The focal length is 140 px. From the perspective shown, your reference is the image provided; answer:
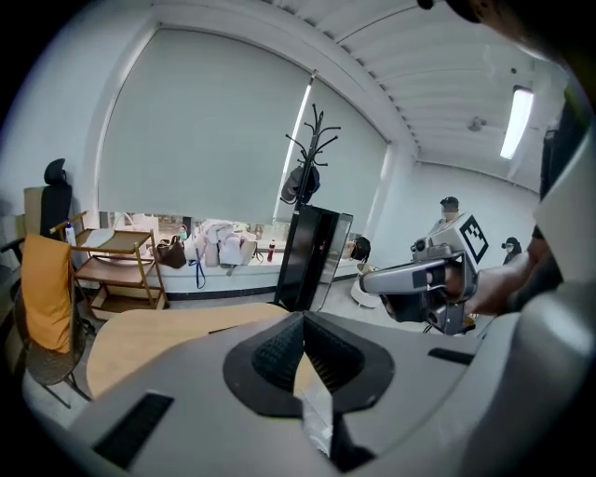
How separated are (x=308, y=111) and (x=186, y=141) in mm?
1213

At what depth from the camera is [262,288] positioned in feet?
4.797

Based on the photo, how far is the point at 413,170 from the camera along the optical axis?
2.349 m

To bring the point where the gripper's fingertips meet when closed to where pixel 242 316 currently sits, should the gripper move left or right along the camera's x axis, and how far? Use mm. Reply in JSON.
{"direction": "left", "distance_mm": 309}

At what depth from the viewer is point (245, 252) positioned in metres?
1.218

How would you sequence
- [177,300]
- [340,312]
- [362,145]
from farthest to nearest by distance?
[362,145] > [340,312] > [177,300]

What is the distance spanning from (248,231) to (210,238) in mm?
537

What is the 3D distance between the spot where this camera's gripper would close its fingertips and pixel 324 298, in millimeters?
1455

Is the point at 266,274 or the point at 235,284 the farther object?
the point at 266,274

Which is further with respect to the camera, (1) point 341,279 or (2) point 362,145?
(1) point 341,279

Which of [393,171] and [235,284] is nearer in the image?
[235,284]

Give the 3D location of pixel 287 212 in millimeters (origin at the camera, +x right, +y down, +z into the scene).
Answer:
(-142, -307, 1536)

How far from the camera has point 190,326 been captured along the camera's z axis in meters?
0.486

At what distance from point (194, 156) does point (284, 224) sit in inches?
47.09

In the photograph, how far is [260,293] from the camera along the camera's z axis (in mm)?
1477

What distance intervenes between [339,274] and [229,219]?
1.724 metres

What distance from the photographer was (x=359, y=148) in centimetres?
167.9

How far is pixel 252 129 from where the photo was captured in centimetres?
103.3

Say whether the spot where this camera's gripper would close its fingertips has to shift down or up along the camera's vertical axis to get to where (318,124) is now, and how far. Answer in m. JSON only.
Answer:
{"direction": "up", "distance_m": 0.873}

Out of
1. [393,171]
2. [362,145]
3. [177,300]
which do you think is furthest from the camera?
[393,171]

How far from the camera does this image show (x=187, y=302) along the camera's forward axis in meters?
1.051

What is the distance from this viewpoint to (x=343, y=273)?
217.2 centimetres

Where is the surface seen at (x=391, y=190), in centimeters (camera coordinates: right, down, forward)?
(157.8, -86.5, 210.8)

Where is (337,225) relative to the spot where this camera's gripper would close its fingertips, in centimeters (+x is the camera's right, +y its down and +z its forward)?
(25.6, -15.6, 86.0)

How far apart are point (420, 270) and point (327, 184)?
165.8 centimetres

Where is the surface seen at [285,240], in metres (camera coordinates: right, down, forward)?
(-0.196, 0.005, 1.867)

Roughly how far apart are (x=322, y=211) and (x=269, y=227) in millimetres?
846
